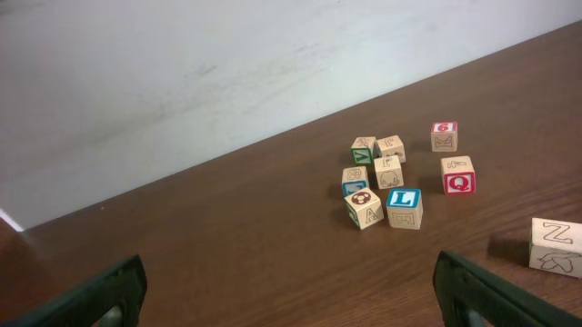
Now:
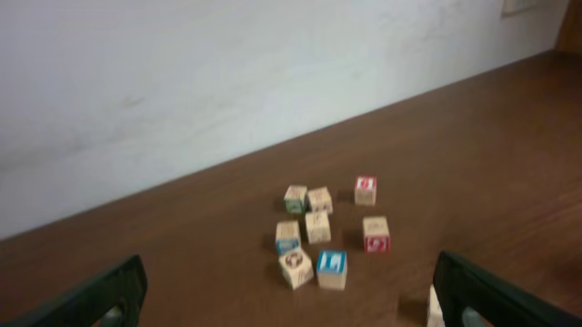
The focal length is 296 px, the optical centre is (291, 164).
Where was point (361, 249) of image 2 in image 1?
[440, 191]
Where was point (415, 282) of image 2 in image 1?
[510, 221]
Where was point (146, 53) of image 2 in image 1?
[217, 20]
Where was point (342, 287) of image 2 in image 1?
[417, 226]
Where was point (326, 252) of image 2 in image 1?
[397, 190]
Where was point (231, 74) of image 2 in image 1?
[296, 37]
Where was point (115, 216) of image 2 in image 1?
[193, 178]
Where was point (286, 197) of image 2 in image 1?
[354, 147]
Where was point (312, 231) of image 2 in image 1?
[381, 174]
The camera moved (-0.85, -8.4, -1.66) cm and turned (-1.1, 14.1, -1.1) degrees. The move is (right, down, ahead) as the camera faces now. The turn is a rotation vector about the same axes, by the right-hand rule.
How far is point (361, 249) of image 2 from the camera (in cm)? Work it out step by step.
Match in image 1: (440, 191)
Lens distortion: small
Corrected for the turn = (440, 191) rotated by (1.1, -14.1, 1.1) degrees = (357, 185)
Shift in y = 185 - 249 = -64 px
Pixels from centre = 185 - 164 = 21 px
Depth = (focal length * move down - pixels from centre * move ahead) / shift = (296 * (-8.4) - 21 * (-1.66)) / (-64) = (-2486.4 - (-34.86)) / (-64) = -2451.54 / (-64) = 38.3 cm
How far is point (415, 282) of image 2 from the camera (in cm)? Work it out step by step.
Match in image 1: (510, 221)
Lens distortion: small
Corrected for the turn = (510, 221) rotated by (1.1, -14.1, 1.1) degrees = (412, 211)
Shift in y = 211 - 282 = -71 px
Pixels from centre = 211 - 164 = 47 px
Depth = (focal length * move down - pixels from centre * move ahead) / shift = (296 * (-8.4) - 47 * (-1.66)) / (-71) = (-2486.4 - (-78.02)) / (-71) = -2408.38 / (-71) = 33.9 cm
